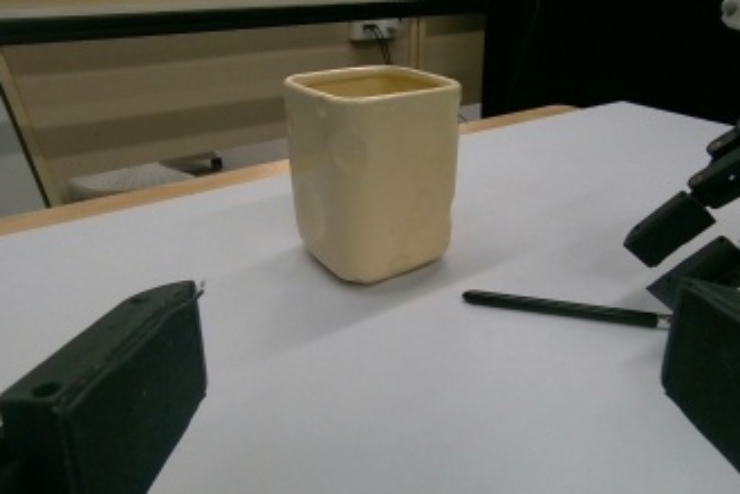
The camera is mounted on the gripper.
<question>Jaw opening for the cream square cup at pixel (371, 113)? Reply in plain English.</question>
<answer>A grasp on the cream square cup at pixel (371, 113) requires a jaw opening of about 0.094 m.</answer>
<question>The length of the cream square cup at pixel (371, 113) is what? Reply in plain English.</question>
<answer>The real-world length of the cream square cup at pixel (371, 113) comes to approximately 0.138 m.</answer>
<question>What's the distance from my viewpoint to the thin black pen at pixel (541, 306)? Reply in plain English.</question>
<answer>Seen from the camera, the thin black pen at pixel (541, 306) lies at a depth of 0.265 m.</answer>
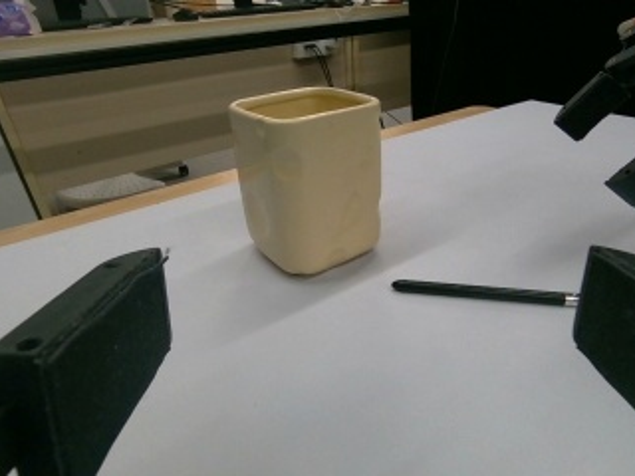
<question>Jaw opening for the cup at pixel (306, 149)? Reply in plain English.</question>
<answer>A grasp on the cup at pixel (306, 149) requires a jaw opening of about 0.094 m.</answer>
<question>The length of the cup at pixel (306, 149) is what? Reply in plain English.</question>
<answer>The real-world length of the cup at pixel (306, 149) comes to approximately 0.133 m.</answer>
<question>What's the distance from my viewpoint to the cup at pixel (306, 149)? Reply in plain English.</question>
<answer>Seen from the camera, the cup at pixel (306, 149) lies at a depth of 0.246 m.</answer>
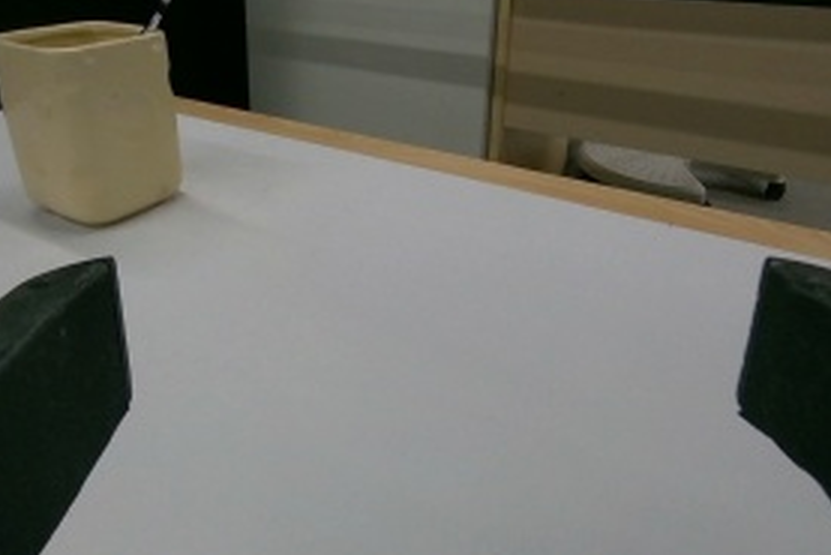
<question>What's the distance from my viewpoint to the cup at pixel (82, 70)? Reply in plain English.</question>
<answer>Seen from the camera, the cup at pixel (82, 70) lies at a depth of 0.358 m.</answer>
